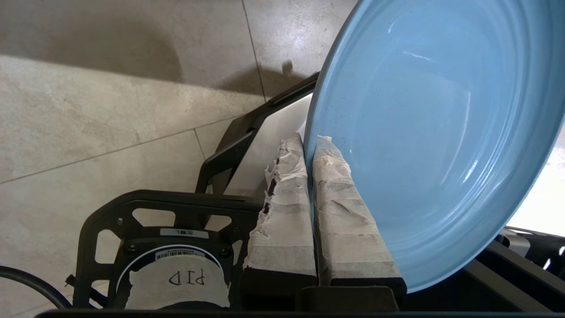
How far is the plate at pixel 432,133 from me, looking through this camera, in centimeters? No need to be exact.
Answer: 18 centimeters
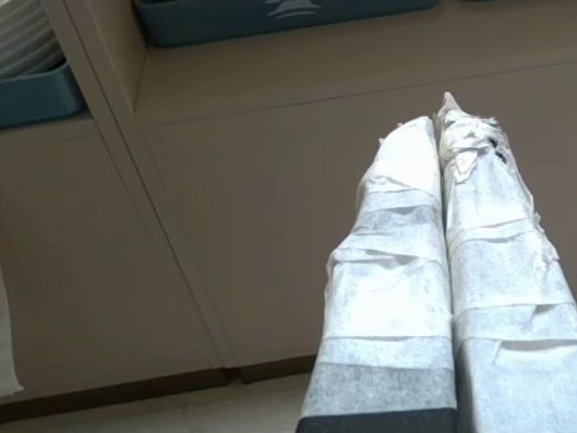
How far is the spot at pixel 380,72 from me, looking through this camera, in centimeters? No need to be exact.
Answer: 54 centimeters
